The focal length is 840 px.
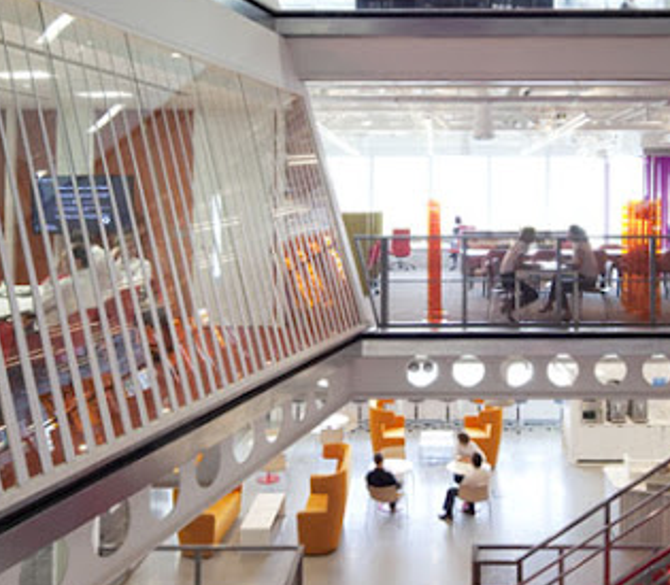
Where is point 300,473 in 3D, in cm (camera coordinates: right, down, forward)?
(-63, 364, 1759)

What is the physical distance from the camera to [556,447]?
728 inches

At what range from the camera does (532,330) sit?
9479mm

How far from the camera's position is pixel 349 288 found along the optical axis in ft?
31.8

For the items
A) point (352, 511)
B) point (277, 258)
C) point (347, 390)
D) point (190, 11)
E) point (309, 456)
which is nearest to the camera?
point (190, 11)

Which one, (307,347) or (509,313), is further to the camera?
(509,313)

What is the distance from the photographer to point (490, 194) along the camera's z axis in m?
22.5

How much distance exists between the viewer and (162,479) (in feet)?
18.9

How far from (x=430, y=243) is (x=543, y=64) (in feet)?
8.00

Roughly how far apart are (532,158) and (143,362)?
18.2m

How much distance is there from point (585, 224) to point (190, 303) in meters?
17.5

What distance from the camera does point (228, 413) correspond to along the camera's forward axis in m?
6.33

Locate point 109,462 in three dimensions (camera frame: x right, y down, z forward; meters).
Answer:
(-1.24, 0.94, 5.01)

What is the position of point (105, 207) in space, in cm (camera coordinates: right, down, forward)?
(-141, -54, 546)

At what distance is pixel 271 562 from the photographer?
10.6 m

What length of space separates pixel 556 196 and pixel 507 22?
44.6 ft

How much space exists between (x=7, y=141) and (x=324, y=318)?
15.1ft

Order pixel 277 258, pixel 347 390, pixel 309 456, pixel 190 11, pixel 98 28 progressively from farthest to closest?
pixel 309 456, pixel 347 390, pixel 277 258, pixel 190 11, pixel 98 28

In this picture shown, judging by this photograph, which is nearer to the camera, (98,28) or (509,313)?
(98,28)

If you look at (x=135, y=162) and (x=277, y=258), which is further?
(x=277, y=258)

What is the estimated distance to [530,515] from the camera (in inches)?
566

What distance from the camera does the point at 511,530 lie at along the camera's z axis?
543 inches

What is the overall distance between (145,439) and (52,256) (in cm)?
127
